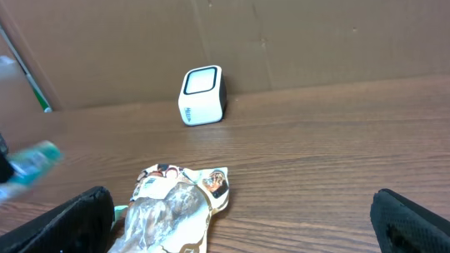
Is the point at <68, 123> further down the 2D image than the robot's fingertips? No.
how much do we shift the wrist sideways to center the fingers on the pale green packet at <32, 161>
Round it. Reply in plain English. To be in line with the pale green packet at <32, 161>, the fingertips should slide 24 centimeters left.
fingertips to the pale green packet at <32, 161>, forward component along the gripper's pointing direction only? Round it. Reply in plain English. Moving straight along its axis, the tool tip reaches the level of the pale green packet at <32, 161> after 17 centimeters.
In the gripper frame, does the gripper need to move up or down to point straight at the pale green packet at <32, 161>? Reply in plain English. For pointing at the pale green packet at <32, 161>, the required vertical shift in the gripper's own frame is down.
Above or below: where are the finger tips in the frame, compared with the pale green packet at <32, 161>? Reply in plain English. In the frame, the finger tips are below the pale green packet at <32, 161>.
